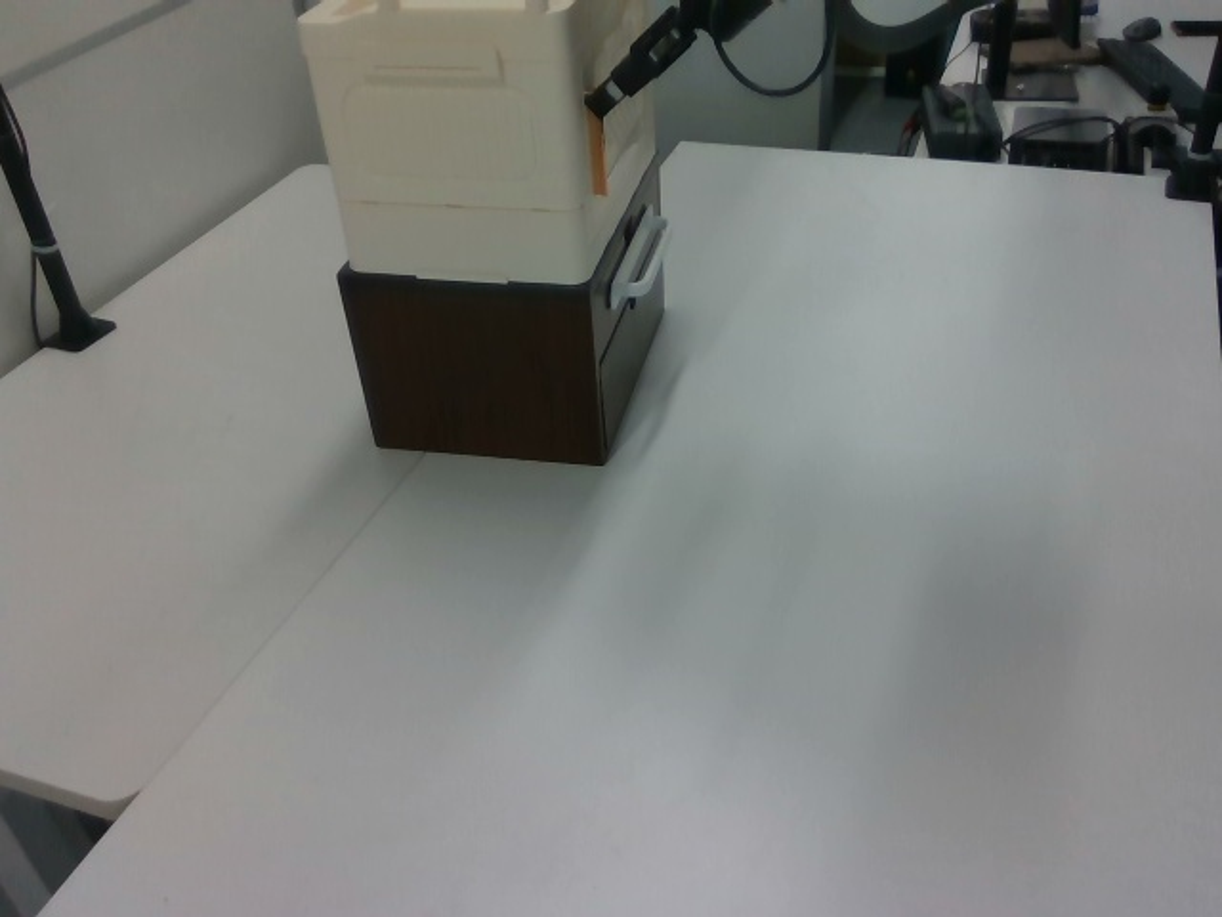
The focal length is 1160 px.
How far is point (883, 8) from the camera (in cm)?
80.4
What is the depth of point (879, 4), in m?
0.803
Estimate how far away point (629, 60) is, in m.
0.962
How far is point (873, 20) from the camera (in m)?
0.812
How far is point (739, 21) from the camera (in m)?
0.951
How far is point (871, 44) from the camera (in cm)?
83.5
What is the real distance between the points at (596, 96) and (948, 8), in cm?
33.0
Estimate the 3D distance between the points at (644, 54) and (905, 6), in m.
0.230
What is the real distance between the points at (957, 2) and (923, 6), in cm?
2.3
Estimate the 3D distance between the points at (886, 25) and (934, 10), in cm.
3.3
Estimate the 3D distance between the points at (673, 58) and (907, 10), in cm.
24.1
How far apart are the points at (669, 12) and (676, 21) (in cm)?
4.9
